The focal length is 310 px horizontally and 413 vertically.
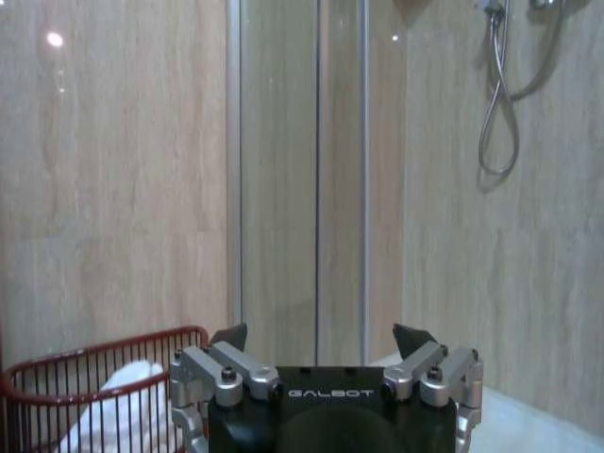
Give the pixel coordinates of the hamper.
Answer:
(85, 373)

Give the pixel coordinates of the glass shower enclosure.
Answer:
(302, 180)

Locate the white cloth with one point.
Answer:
(124, 407)

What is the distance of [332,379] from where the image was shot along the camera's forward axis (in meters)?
0.14
